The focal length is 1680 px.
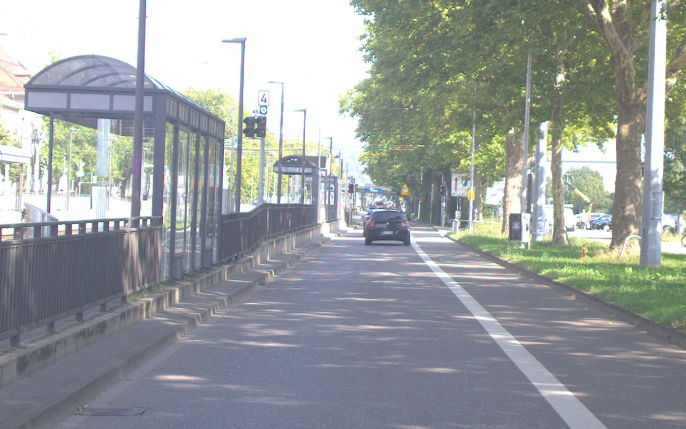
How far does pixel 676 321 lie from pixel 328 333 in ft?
13.8

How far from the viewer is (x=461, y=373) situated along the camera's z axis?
15589mm

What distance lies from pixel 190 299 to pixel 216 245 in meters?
4.56

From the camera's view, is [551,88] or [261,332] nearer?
[261,332]

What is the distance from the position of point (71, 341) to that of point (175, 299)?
6.61 metres

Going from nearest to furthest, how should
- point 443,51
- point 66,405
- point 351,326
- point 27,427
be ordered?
1. point 27,427
2. point 66,405
3. point 351,326
4. point 443,51

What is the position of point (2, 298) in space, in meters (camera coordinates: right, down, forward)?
(-2.45, 0.60, 12.07)

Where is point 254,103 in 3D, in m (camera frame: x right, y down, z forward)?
(-1.89, -2.34, 35.72)

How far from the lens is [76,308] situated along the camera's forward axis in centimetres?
1495

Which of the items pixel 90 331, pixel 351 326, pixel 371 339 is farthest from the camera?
pixel 351 326

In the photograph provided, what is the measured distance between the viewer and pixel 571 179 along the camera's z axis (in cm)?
6039

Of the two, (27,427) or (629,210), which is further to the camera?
(629,210)

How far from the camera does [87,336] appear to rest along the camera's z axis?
49.1 feet

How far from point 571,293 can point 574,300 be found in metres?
1.82

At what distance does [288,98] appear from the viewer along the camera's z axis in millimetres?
43643

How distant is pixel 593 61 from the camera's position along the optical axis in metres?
57.2

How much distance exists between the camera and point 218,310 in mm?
22396

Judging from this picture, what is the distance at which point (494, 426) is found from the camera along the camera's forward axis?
38.5 feet

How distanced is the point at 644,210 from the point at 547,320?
72.5 ft

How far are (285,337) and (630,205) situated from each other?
85.7 feet

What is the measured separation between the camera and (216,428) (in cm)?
1163

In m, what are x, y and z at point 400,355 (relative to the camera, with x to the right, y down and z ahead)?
(0.58, 1.44, 17.22)

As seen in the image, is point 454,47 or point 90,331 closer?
point 90,331
